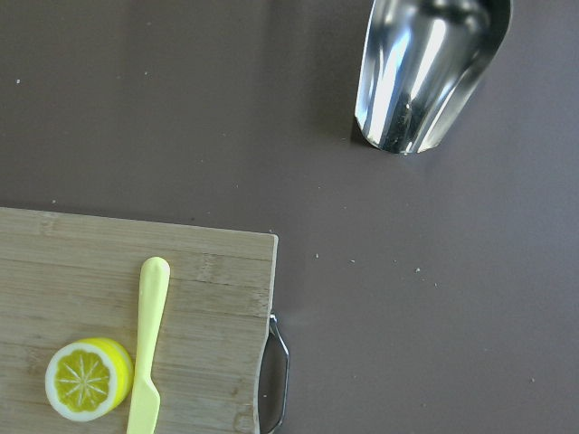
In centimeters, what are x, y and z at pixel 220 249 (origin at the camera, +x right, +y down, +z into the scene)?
(-5.5, 2.6, 32.9)

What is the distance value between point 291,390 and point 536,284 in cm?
21.1

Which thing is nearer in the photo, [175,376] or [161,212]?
[175,376]

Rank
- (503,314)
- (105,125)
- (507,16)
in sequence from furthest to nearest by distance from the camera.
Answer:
1. (105,125)
2. (503,314)
3. (507,16)

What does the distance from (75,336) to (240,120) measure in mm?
219

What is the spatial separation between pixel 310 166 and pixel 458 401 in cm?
22.0

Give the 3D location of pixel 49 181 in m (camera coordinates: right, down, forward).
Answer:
(-0.206, -0.029, 0.357)

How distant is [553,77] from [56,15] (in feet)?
1.37

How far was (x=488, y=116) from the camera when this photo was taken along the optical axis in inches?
13.18

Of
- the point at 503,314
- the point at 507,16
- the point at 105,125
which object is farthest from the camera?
the point at 105,125

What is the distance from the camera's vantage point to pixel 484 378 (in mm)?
328

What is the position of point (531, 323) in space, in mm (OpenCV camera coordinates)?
(189, 85, 328)

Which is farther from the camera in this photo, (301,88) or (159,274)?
(301,88)

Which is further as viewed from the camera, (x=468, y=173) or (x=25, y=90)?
(x=25, y=90)

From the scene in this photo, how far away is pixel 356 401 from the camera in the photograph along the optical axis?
334 millimetres

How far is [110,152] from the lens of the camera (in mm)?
354

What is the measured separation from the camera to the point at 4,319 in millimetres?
337

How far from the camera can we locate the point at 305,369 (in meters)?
0.34

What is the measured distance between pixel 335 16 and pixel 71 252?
289mm

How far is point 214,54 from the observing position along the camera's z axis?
35.1 cm

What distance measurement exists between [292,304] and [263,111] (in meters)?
0.16

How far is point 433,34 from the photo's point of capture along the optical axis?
31.9 cm

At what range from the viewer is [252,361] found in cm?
32.4
